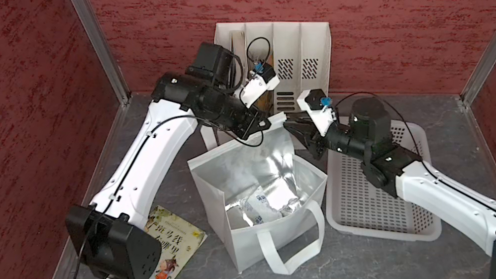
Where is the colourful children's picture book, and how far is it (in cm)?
(179, 240), 90.3 cm
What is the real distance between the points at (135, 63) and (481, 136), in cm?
116.5
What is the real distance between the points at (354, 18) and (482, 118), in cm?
56.7
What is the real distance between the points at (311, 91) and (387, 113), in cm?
14.5
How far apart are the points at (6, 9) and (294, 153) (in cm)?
66.3
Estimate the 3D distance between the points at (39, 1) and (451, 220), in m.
0.971
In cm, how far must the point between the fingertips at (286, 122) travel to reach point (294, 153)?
7.1
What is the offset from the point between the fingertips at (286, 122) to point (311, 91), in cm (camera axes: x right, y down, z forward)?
4.5, -5.6, -10.8
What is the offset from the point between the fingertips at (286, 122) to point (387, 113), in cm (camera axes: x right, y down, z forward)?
17.1, -1.3, -16.4
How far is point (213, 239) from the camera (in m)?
0.905
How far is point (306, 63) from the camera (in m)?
1.158
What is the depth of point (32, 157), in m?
0.812
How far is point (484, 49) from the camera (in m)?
1.129
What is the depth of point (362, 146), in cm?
67.6
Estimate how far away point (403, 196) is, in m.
0.608
